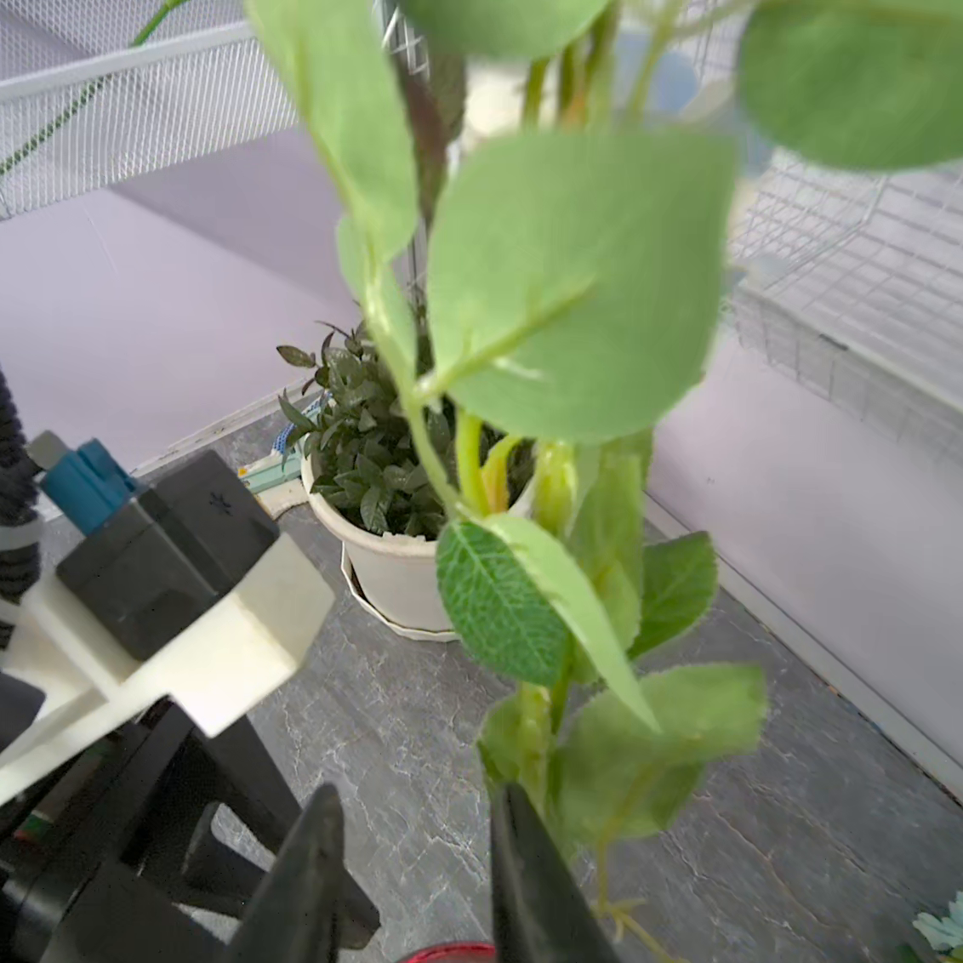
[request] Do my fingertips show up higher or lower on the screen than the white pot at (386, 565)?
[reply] lower
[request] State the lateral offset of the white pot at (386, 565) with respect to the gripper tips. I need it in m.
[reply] 0.017 m to the left
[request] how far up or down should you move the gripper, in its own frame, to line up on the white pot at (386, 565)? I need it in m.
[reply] 0.113 m down
